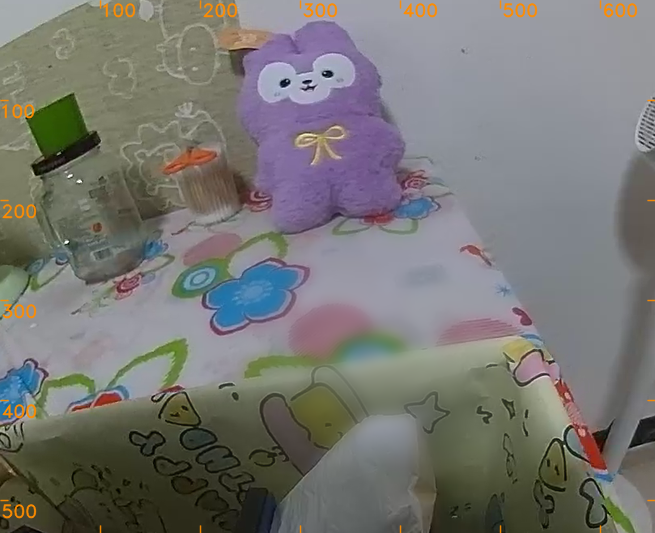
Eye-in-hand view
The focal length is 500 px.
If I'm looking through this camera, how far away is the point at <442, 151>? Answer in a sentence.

Relative to the camera, the point at <442, 151> sits at a depth of 57.9 cm.

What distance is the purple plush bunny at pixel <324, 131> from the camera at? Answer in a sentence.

Measured from the camera, the purple plush bunny at pixel <324, 131> is 42.9 cm away.

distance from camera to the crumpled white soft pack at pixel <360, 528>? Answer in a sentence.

The estimated depth of the crumpled white soft pack at pixel <360, 528> from the camera is 7.9 cm.

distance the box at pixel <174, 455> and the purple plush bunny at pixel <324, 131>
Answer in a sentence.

The distance of the box at pixel <174, 455> from the purple plush bunny at pixel <324, 131> is about 33.8 cm.

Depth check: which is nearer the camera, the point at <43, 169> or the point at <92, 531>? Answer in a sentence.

Comparing the point at <43, 169> and the point at <92, 531>, the smaller distance from the camera belongs to the point at <92, 531>.

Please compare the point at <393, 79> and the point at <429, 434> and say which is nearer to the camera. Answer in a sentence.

Measured from the camera, the closer of the point at <393, 79> and the point at <429, 434> is the point at <429, 434>.

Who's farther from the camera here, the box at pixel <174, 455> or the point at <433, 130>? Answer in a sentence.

Checking the box at pixel <174, 455> against the point at <433, 130>, the farther from the camera turns out to be the point at <433, 130>.

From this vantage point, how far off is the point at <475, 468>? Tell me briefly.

The point at <475, 468> is at a depth of 14.6 cm.

